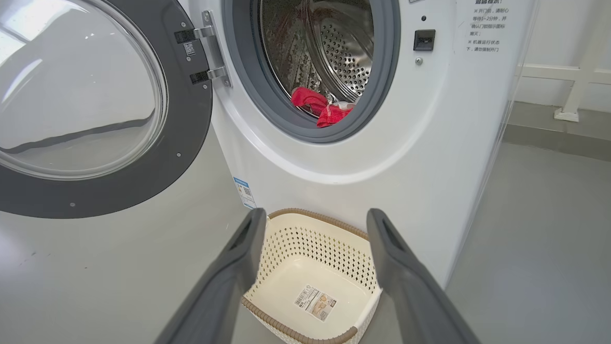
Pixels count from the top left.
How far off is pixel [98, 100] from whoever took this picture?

Looks like 41.1 cm.

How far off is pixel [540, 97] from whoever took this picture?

Looks like 90.9 cm.

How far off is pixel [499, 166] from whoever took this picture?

Looks like 78.7 cm.

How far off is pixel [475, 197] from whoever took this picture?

Looks like 32.0 cm.

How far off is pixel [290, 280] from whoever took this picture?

Looks like 57.0 cm.

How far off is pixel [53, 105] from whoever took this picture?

Looks like 38.0 cm.

